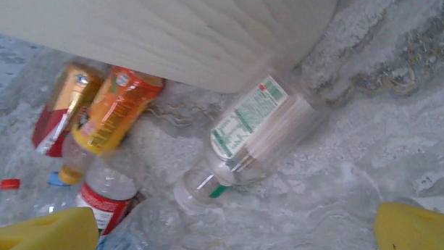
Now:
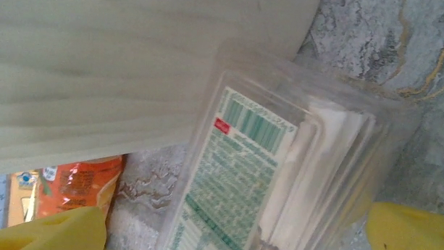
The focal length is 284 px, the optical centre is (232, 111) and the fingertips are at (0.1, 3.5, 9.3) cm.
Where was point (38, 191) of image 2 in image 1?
[106, 89]
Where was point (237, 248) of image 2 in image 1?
[251, 130]
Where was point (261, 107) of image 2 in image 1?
[279, 86]
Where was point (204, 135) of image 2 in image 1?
[252, 89]
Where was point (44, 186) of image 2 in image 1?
[112, 87]
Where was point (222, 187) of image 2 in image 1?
[253, 108]
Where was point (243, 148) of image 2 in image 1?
[267, 97]
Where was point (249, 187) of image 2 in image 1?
[264, 111]
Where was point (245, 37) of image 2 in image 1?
[277, 56]
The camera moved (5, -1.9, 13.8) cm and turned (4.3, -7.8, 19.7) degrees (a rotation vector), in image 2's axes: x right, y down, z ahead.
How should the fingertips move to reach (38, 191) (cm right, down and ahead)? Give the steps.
Same point in image 1: (106, 89)
Lens distortion: small
With the camera's turn undone = (106, 89) rotated by (-4.3, 7.8, -19.7) degrees = (152, 146)
Disparity in x = 152 − 38 = 114 px
Pixels from centre = 152 − 232 = -80 px
Depth = (focal length × move right − pixels from centre × move ahead) ÷ disparity = (284 × 5 − (-80) × 13.8) ÷ 114 = (1420 − (-1104)) ÷ 114 = 2524 ÷ 114 = 22.1 cm
Right of the camera ≈ -15.3 cm
Down from the camera ≈ 6.3 cm
From the fingertips = (right, down, depth) − fingertips = (-15.3, 6.3, 22.1) − (0.1, 3.5, 9.3) = (-15.4, 2.8, 12.8) cm
Between the fingers? no
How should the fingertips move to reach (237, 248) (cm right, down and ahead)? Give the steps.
Same point in image 1: (251, 130)
Lens distortion: small
With the camera's turn undone = (251, 130) rotated by (-4.3, 7.8, -19.7) degrees = (299, 137)
Disparity in y = 137 − 248 = -111 px
Pixels from centre = 137 − 111 = 26 px
Depth = (focal length × move down − pixels from centre × move ahead) ÷ disparity = (284 × (-1.9) − 26 × 13.8) ÷ (-111) = (-539.6 − 358.8) ÷ (-111) = -898.4 ÷ (-111) = 8.1 cm
Right of the camera = (x − centre x) × depth ÷ focal length = (237 − 232) × 8.1 ÷ 284 = 0.1 cm
Down from the camera = (y − centre y) × depth ÷ focal length = (248 − 111) × 8.1 ÷ 284 = 3.9 cm
From the fingertips = (right, down, depth) − fingertips = (0.1, 3.9, 8.1) − (0.1, 3.5, 9.3) = (0.0, 0.4, -1.2) cm
Between the fingers? yes
